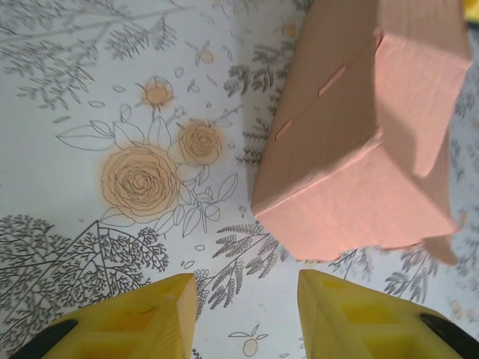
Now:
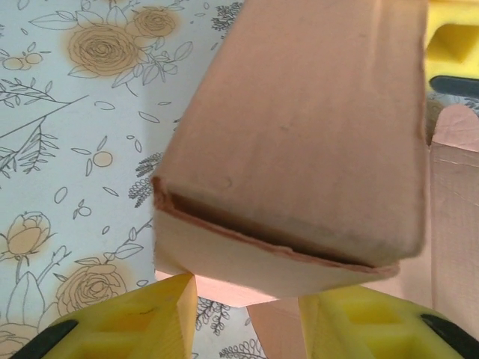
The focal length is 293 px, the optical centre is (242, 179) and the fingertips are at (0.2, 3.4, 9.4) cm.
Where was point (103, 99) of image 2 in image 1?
[206, 13]
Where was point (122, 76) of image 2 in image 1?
[219, 0]
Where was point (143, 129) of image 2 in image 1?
[233, 45]
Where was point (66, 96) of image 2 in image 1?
[181, 2]
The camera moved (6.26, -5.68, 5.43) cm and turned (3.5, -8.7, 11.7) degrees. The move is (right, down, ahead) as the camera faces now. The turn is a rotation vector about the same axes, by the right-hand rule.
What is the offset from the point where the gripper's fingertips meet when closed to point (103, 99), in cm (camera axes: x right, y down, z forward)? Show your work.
Match in image 1: (206, 13)
Lens distortion: small
With the camera's turn undone = (206, 13) rotated by (-3.5, 8.7, -11.7) degrees = (221, 44)
Shift in x = 221 − 103 = 118 px
Pixels from centre = 221 − 242 = -21 px
Depth = (focal length × move right − pixels from centre × move ahead) / shift = (293 × 6.26 − (-21) × 5.43) / 118 = (1834.18 − (-114.03)) / 118 = 1948.21 / 118 = 16.5 cm
Right of the camera = (x − centre x) × depth / focal length = (103 − 242) × 16.5 / 293 = -7.8 cm
Down from the camera = (y − centre y) × depth / focal length = (99 − 179) × 16.5 / 293 = -4.5 cm
Offset = (right, down, depth) − fingertips = (-7.8, -4.5, 16.5) − (0.2, 3.4, 9.4) = (-8.0, -7.9, 7.1) cm
Is that point where the fingertips would close? no
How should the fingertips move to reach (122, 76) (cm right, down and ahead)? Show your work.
Match in image 1: (219, 0)
Lens distortion: small
With the camera's turn undone = (219, 0) rotated by (-3.5, 8.7, -11.7) degrees = (231, 29)
Shift in x = 231 − 122 = 109 px
Pixels from centre = 231 − 242 = -11 px
Depth = (focal length × move right − pixels from centre × move ahead) / shift = (293 × 6.26 − (-11) × 5.43) / 109 = (1834.18 − (-59.73)) / 109 = 1893.91 / 109 = 17.4 cm
Right of the camera = (x − centre x) × depth / focal length = (122 − 242) × 17.4 / 293 = -7.1 cm
Down from the camera = (y − centre y) × depth / focal length = (76 − 179) × 17.4 / 293 = -6.1 cm
Offset = (right, down, depth) − fingertips = (-7.1, -6.1, 17.4) − (0.2, 3.4, 9.4) = (-7.3, -9.5, 8.0) cm
Is that point where the fingertips would close? no
